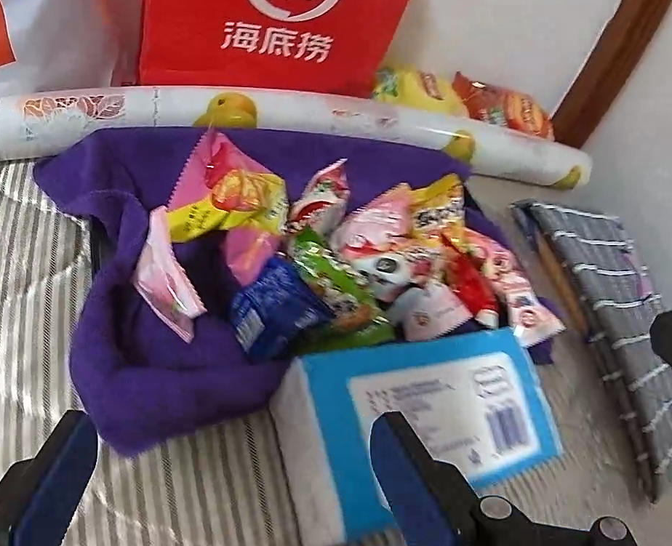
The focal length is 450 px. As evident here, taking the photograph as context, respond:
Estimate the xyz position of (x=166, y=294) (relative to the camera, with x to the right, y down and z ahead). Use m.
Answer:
(-0.081, 0.010, 0.203)

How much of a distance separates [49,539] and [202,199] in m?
0.207

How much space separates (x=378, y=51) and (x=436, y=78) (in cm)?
16.4

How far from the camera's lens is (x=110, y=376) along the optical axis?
0.594 ft

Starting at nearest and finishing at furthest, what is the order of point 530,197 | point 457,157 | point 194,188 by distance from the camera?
point 194,188 < point 457,157 < point 530,197

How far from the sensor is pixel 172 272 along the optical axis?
19.9 centimetres

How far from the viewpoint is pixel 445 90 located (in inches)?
20.64

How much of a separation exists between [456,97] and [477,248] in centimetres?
27.7

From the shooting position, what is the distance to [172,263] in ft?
0.654

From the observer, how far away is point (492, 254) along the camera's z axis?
0.346m

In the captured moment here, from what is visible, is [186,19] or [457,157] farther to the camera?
[457,157]

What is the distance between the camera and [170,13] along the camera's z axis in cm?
29.6

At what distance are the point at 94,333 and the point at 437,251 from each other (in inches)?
8.00

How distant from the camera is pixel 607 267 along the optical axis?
47.0 centimetres

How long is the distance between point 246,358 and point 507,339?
16.2 centimetres

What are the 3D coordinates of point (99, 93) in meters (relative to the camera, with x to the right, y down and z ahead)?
(-0.167, -0.138, 0.279)

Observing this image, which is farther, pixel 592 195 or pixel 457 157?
pixel 592 195

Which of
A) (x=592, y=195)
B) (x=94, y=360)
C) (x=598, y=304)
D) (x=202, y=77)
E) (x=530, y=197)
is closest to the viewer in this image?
(x=94, y=360)

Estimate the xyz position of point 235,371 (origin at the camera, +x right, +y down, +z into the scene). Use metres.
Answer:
(-0.048, 0.048, 0.210)

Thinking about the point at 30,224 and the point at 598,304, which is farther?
the point at 598,304

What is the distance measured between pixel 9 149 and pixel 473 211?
1.291 ft

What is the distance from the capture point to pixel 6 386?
7.41 inches

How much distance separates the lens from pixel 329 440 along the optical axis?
0.184 metres
